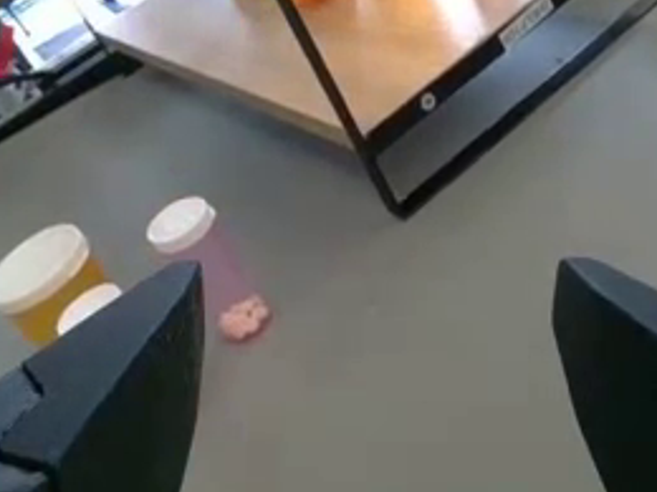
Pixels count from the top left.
more distant: pixel [6, 271] or pixel [114, 16]: Pixel [114, 16].
range to pixel [157, 18]: 24 inches.
pixel [243, 397] distance from pixel [114, 16]: 18 inches.
pixel [243, 397] camera depth: 12 inches.
pixel [405, 415] depth value: 11 inches.
pixel [286, 39] distance from viewpoint: 18 inches.
range pixel [458, 344] to pixel [6, 271]: 7 inches.
